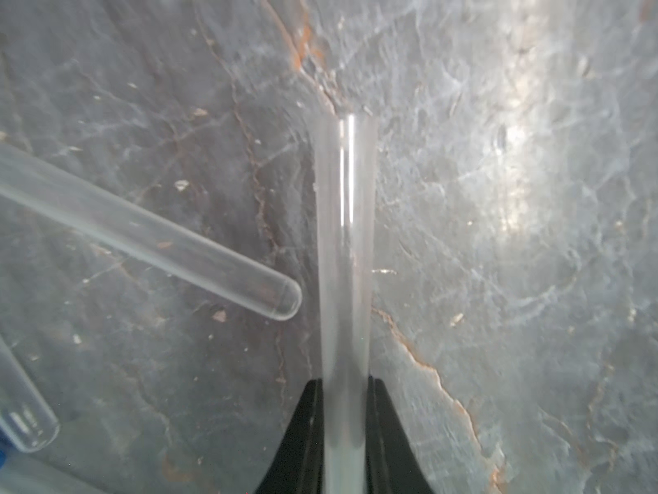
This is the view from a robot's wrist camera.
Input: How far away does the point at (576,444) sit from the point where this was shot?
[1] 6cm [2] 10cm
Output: [2] 10cm
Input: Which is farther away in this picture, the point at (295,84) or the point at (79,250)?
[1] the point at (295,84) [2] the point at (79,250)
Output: [2] the point at (79,250)
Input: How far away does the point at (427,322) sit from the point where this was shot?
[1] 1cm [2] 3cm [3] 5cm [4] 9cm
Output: [4] 9cm
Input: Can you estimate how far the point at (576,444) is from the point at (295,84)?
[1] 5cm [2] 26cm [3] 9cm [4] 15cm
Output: [4] 15cm
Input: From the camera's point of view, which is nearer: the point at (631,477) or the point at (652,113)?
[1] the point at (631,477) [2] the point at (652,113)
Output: [2] the point at (652,113)
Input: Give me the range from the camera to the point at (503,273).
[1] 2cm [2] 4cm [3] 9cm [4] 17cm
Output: [3] 9cm
